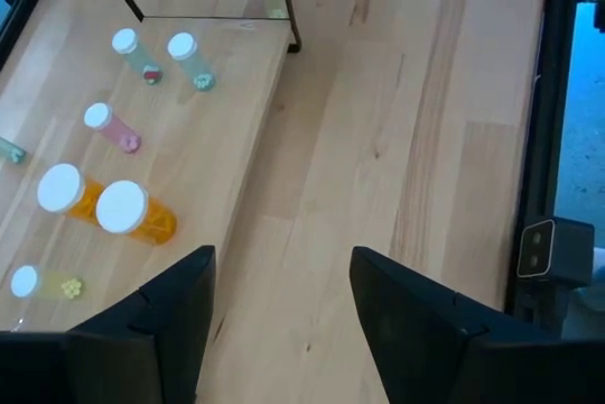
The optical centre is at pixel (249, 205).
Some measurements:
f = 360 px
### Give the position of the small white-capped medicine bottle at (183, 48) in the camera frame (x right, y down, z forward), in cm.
(-6.2, -14.6, 33.8)

